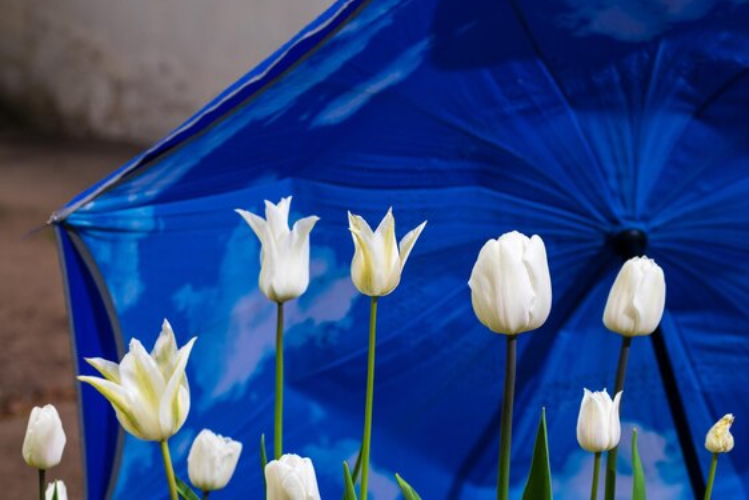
Question: What is the distance between the camera and the tulip petal at (x=173, y=394)? I need it in cm.
Answer: about 122 centimetres

Question: For the point at (x=104, y=283) and the white tulip at (x=147, y=387), which is farther from the camera?
Answer: the point at (x=104, y=283)

Question: Please report the distance between the lens and the point at (x=64, y=228). I need it in cm.
Answer: about 169 centimetres

Question: Between the point at (x=273, y=263) and the point at (x=113, y=328), what's closest to the camera?
Answer: the point at (x=273, y=263)

